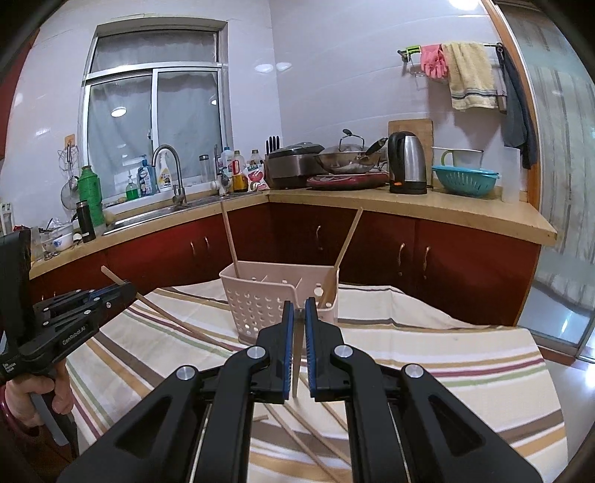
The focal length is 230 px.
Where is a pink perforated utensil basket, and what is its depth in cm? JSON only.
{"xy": [257, 295], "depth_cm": 33.4}
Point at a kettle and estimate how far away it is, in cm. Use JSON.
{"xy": [405, 156], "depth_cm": 67.4}
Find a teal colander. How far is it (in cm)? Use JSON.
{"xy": [468, 181], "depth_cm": 62.8}
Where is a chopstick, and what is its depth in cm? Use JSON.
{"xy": [290, 431], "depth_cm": 22.4}
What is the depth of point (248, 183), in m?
1.284
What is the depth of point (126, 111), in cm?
102.3
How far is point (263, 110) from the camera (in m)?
1.535
